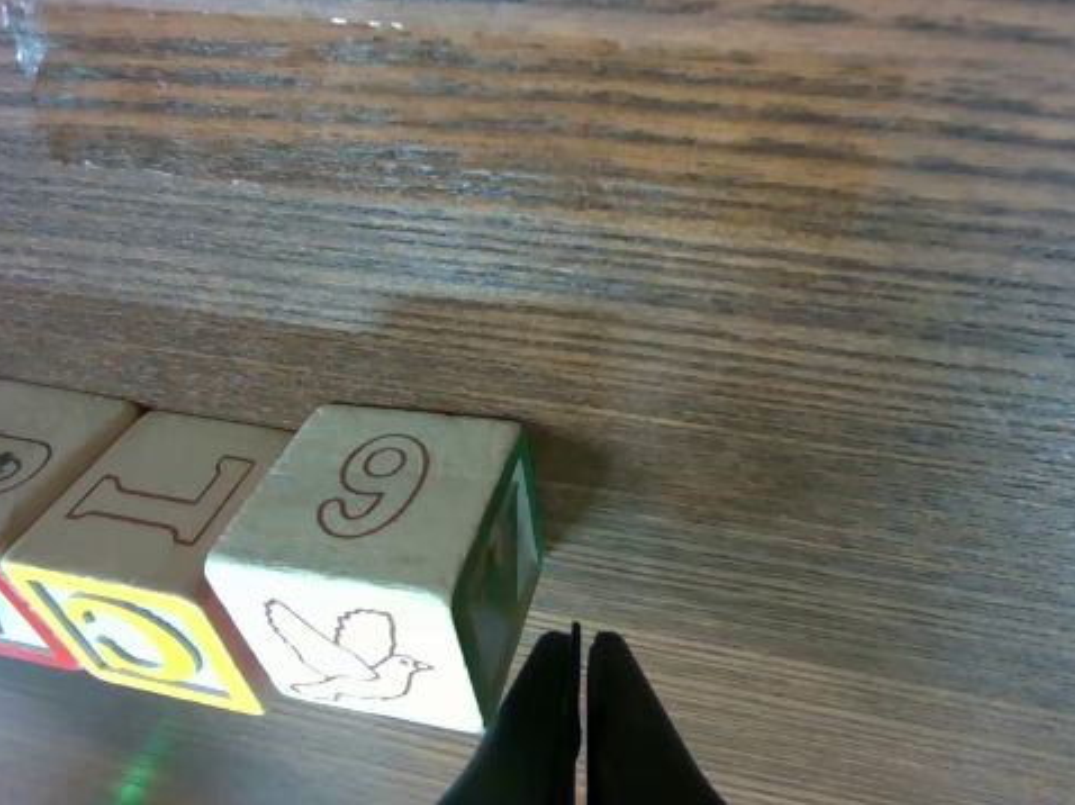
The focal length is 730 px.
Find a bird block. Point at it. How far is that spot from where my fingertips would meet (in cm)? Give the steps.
Where the fingertips would meet: pixel (580, 666), depth: about 9.5 cm
Bird block: pixel (372, 570), depth: about 8.0 cm
Forward = object depth - fingertip depth = 8.0 - 9.5 = -1.5 cm
Right of the fingertips: about -2.3 cm
Down from the fingertips: about -1.6 cm
Distance = sqrt(forward^2 + right^2 + down^2) = sqrt((-1.5)^2 + (-2.3)^2 + (-1.6)^2) = 3.2 cm
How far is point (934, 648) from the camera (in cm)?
10.9
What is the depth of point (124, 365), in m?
0.11
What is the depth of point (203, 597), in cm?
8.8
